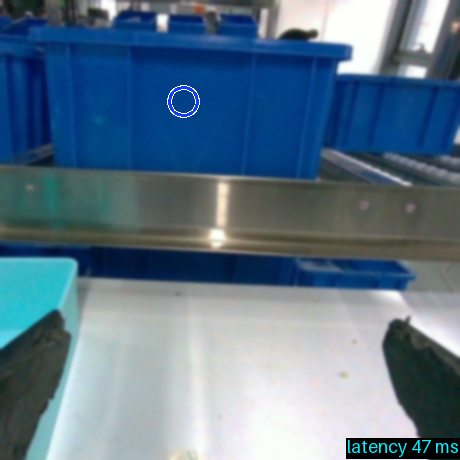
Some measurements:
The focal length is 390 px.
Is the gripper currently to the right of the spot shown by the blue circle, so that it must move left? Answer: Yep.
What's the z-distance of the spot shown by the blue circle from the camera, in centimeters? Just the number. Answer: 44.2
